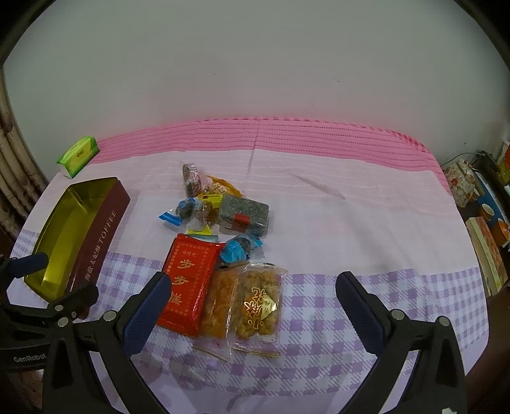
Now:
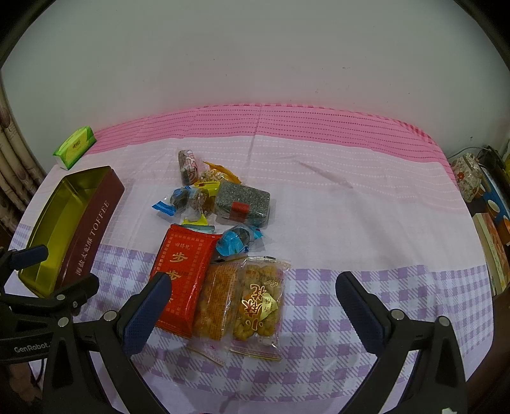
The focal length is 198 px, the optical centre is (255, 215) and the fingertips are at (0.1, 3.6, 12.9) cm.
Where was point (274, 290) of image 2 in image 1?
[273, 293]
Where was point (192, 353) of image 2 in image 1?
[198, 352]
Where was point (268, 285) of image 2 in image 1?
[268, 289]
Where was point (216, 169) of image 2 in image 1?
[219, 183]
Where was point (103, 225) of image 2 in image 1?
[110, 233]
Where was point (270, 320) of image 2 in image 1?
[269, 320]
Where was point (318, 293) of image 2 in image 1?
[313, 296]
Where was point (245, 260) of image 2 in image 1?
[247, 266]
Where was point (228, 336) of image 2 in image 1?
[232, 334]
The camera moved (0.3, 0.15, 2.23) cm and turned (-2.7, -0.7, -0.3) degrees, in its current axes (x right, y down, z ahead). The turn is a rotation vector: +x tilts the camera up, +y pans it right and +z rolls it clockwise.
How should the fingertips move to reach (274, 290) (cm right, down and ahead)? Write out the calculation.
In image 1: (273, 293)
Lens distortion: small
With the camera's turn undone = (273, 293) rotated by (2.7, 0.7, 0.3) degrees = (275, 283)
Parallax in y = 283 − 290 = -7 px, too small to triangulate
Depth ≈ 18.0 cm
Right of the camera ≈ 1.9 cm
Down from the camera ≈ 7.2 cm
Offset = (right, down, depth) − fingertips = (1.9, 7.2, 18.0) − (0.1, 3.6, 12.9) = (1.8, 3.6, 5.1) cm
Between the fingers? no
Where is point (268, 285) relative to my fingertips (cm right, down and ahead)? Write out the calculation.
In image 1: (268, 289)
Lens distortion: small
With the camera's turn undone = (268, 289) rotated by (2.7, 0.7, 0.3) degrees = (270, 279)
Parallax in y = 279 − 285 = -6 px, too small to triangulate
Depth ≈ 18.2 cm
Right of the camera ≈ 1.3 cm
Down from the camera ≈ 6.8 cm
Offset = (right, down, depth) − fingertips = (1.3, 6.8, 18.2) − (0.1, 3.6, 12.9) = (1.2, 3.2, 5.3) cm
Between the fingers? no
